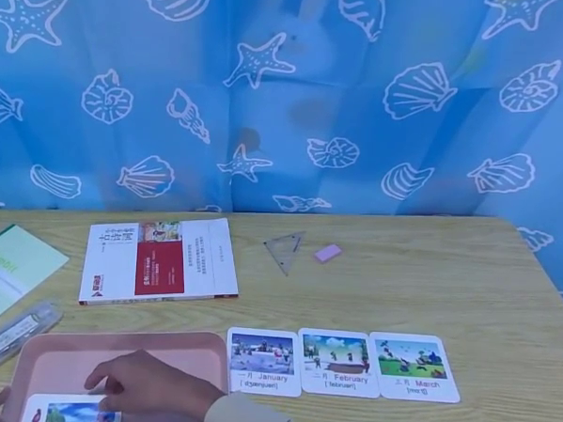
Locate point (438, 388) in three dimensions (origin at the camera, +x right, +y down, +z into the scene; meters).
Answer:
(0.197, 0.253, 0.656)

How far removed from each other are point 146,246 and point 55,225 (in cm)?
17.7

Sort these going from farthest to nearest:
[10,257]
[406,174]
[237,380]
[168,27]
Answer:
[406,174] → [10,257] → [237,380] → [168,27]

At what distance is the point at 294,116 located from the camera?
0.71m

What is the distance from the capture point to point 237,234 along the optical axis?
802mm

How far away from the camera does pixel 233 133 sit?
0.72m

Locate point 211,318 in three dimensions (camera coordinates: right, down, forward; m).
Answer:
(-0.104, 0.175, 0.682)

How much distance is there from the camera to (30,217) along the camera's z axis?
0.78 m

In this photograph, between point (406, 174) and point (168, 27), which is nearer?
point (168, 27)

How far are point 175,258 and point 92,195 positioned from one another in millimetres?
199

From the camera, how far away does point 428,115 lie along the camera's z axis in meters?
0.72

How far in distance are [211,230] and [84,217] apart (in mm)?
231

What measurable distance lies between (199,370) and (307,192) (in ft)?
1.24

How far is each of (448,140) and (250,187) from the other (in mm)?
324

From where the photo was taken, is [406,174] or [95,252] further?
[406,174]

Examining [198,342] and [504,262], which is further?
[504,262]

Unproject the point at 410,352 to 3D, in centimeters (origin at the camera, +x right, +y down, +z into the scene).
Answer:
(17.2, 21.5, 68.9)

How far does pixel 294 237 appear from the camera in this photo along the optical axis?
82.3 centimetres

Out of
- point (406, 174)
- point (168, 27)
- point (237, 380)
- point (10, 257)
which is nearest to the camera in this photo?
point (168, 27)

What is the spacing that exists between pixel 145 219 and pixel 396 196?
0.44 m

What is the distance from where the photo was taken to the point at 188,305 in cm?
68.9

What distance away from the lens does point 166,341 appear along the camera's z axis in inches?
25.10

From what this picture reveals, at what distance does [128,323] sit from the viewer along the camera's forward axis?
0.65 meters
